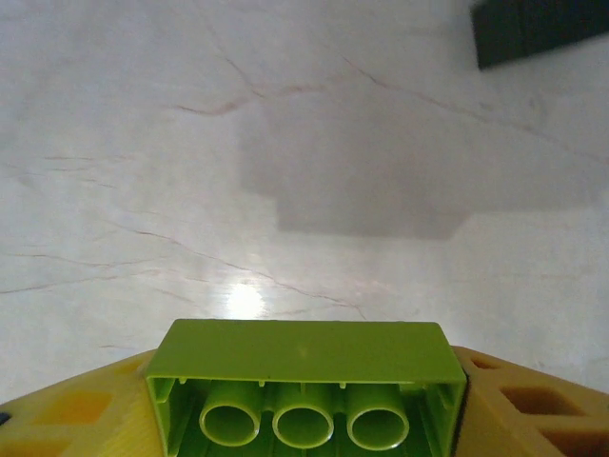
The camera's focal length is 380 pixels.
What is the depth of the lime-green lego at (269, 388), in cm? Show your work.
Real size ≈ 6.5 cm
Edges: (148, 388), (463, 388)
Apparent size = 463 - 148 = 315 px
Depth = focal length × real size / apparent size = 380 × 6.5 / 315 = 7.8 cm
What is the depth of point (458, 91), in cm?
12.2
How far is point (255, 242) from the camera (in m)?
0.14
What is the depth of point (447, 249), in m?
0.14
